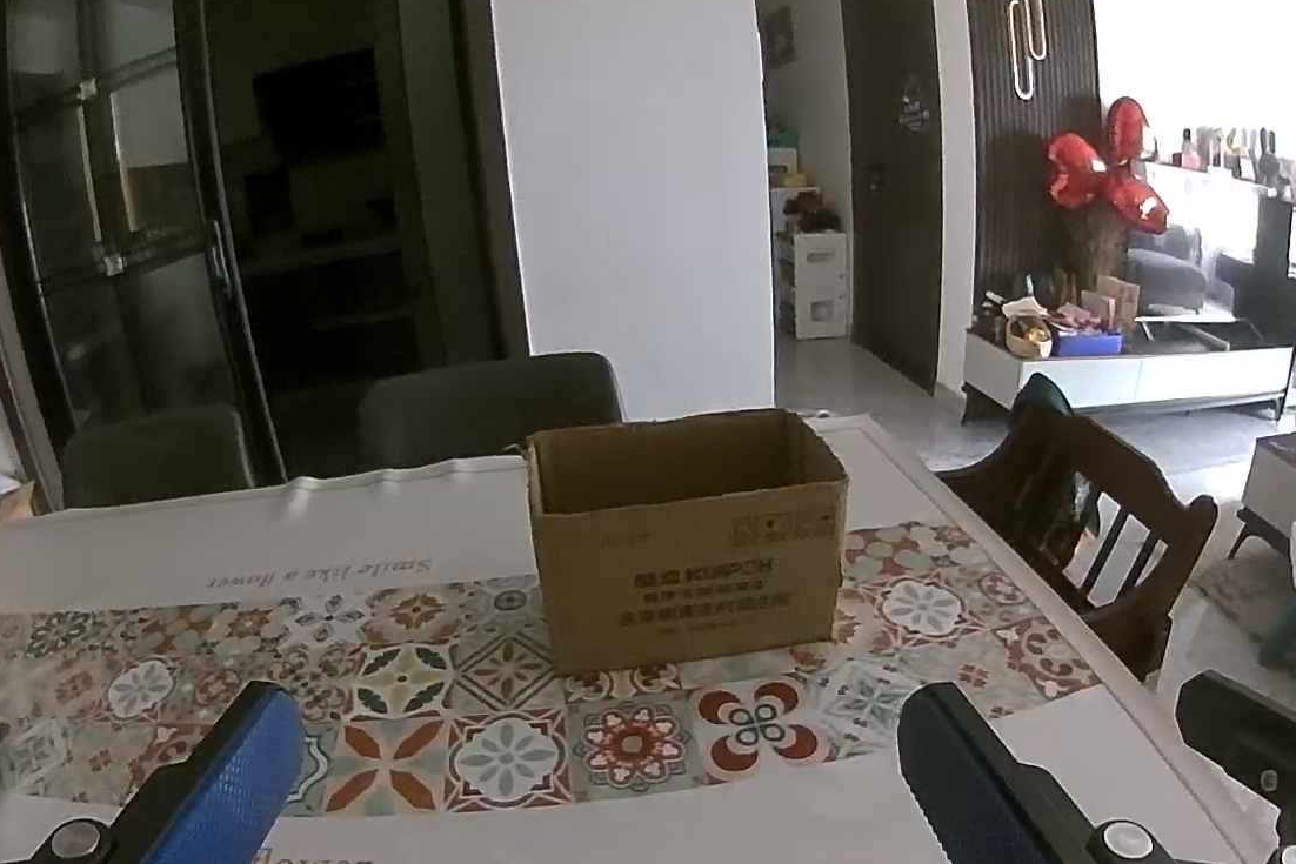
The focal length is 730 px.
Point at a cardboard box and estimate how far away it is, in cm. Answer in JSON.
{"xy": [683, 540], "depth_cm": 50.0}
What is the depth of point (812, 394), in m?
3.099
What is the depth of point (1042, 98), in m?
2.082
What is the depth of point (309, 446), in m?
1.867
